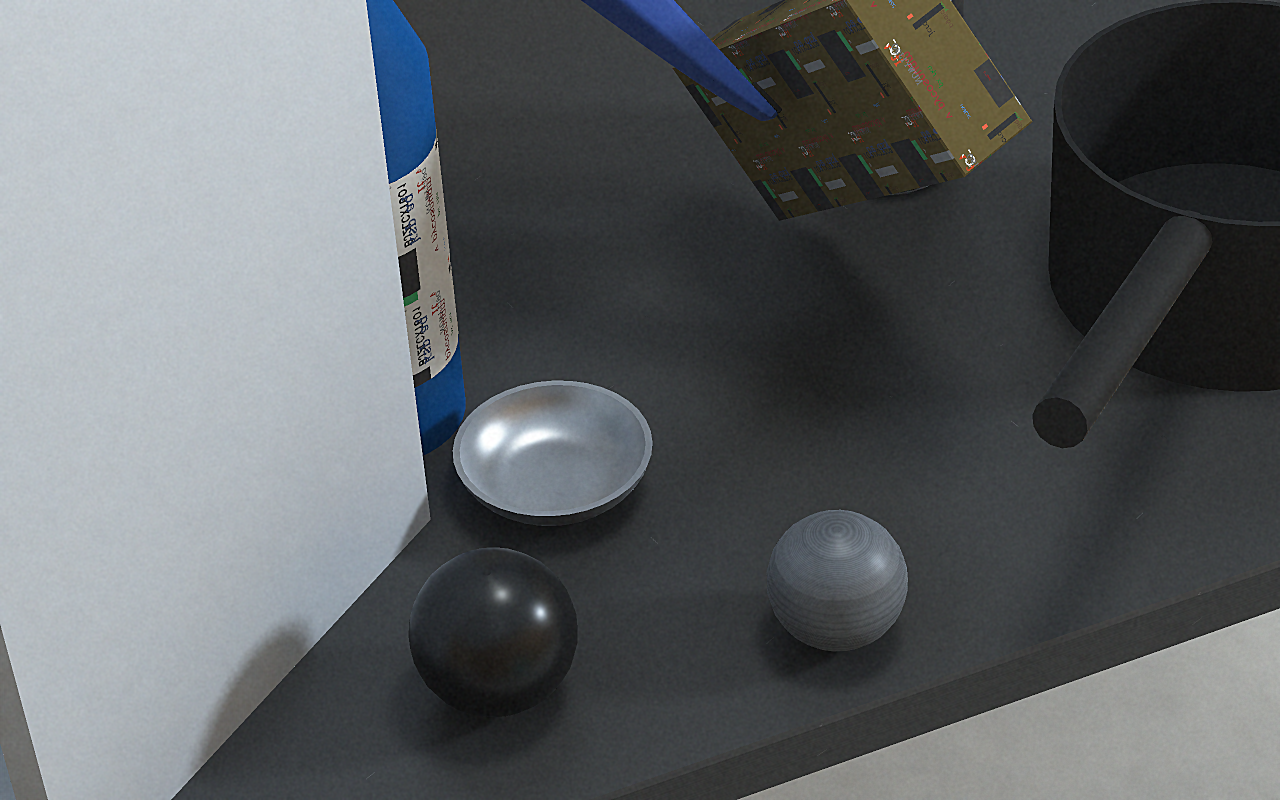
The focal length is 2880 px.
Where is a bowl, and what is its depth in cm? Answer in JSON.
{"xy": [552, 452], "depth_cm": 125.5}
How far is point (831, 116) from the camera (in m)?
1.205
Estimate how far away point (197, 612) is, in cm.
109.3
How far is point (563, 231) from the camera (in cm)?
137.8
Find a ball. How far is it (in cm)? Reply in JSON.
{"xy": [493, 632], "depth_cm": 110.2}
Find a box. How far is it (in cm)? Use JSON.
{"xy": [860, 100], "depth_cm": 117.2}
